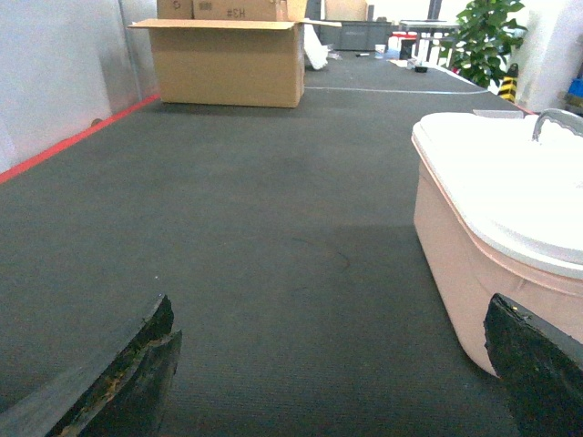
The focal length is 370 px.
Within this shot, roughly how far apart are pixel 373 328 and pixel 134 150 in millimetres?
698

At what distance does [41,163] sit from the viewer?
0.762 metres

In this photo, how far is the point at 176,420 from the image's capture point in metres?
0.300

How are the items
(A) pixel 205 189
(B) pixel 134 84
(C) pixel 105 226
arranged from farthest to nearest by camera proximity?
(B) pixel 134 84 > (A) pixel 205 189 > (C) pixel 105 226

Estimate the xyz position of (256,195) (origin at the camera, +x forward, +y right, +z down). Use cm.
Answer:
(64.5, -7.4, -5.4)

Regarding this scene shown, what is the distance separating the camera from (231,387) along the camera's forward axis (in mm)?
324

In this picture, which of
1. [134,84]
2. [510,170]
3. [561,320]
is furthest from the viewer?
[134,84]

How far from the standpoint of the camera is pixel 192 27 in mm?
1033

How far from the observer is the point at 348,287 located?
1.422 feet

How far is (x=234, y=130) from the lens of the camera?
0.975 metres

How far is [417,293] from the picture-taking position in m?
0.424

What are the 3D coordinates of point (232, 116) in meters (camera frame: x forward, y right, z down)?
(1.084, -0.195, -0.323)

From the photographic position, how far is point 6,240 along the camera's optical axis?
51.3cm

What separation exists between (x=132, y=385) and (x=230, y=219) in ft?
1.640

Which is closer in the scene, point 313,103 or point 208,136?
point 208,136

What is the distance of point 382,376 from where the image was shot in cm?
33.6

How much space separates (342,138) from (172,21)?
650 mm

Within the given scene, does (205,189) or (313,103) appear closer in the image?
(205,189)

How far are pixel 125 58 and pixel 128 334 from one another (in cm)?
133.6

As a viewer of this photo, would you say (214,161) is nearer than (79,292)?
No

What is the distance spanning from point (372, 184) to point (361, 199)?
0.236 feet

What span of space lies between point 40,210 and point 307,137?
23.23 inches

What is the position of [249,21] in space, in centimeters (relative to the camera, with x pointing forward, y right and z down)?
(108.7, -14.8, -61.0)
